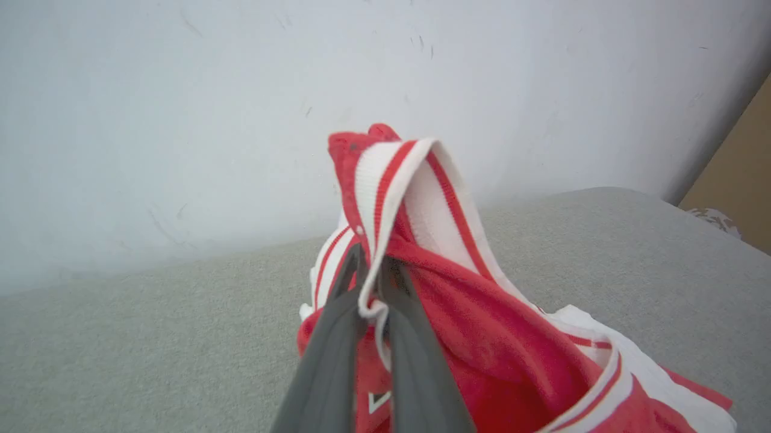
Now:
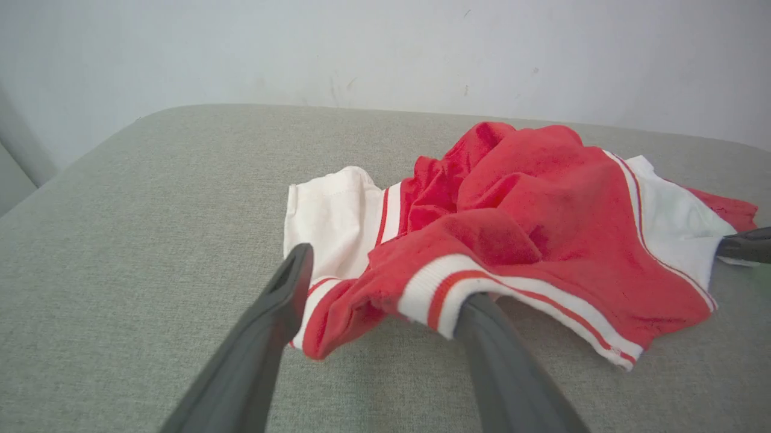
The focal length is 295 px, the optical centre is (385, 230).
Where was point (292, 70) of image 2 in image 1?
[85, 207]
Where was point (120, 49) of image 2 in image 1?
out of view
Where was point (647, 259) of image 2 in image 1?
out of view
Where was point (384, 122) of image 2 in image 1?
[201, 323]
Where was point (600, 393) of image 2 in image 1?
out of view
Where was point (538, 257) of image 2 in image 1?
out of view
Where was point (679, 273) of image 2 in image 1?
out of view
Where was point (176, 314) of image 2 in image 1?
out of view
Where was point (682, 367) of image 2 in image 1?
out of view
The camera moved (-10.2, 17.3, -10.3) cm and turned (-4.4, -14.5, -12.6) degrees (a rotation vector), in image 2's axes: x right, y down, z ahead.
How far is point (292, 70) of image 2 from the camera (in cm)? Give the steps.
Match in image 1: (85, 207)
Lens distortion: too large to triangulate
Depth by eye ≈ 56.9 cm
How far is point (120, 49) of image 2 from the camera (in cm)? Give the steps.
Match in image 1: out of view, so can't triangulate
Depth by eye ≈ 54.2 cm
